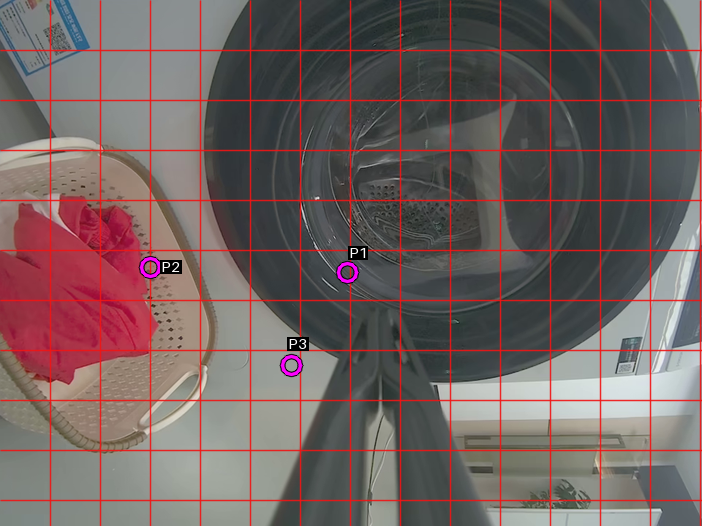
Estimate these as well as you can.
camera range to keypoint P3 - 0.509 metres
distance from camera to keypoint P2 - 0.439 metres
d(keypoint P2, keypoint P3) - 0.221 metres
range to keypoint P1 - 0.431 metres
